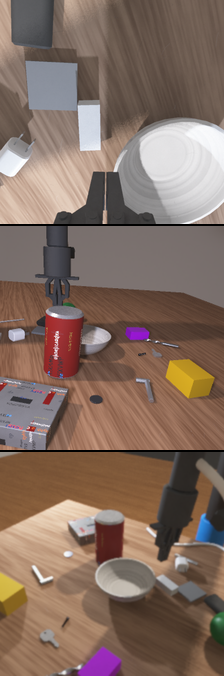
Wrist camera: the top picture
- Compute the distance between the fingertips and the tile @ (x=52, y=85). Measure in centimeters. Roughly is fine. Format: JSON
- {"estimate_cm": 10}
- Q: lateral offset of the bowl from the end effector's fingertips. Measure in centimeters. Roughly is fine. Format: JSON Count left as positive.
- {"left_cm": -8}
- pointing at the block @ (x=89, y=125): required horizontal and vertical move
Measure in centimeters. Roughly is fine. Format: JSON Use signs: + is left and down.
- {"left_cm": 2, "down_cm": -2}
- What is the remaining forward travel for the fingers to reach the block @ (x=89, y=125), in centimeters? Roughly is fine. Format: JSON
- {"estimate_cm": 5}
